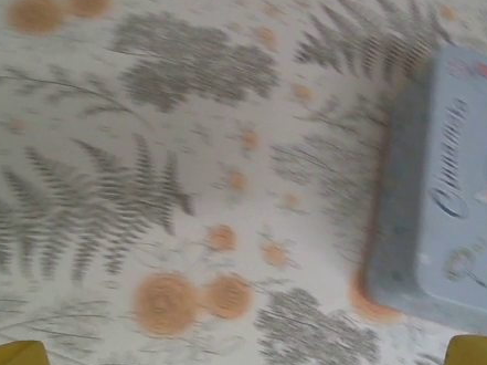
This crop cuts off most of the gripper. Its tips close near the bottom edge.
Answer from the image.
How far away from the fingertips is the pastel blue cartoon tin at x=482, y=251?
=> 0.201m
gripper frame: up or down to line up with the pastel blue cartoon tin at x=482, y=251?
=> down
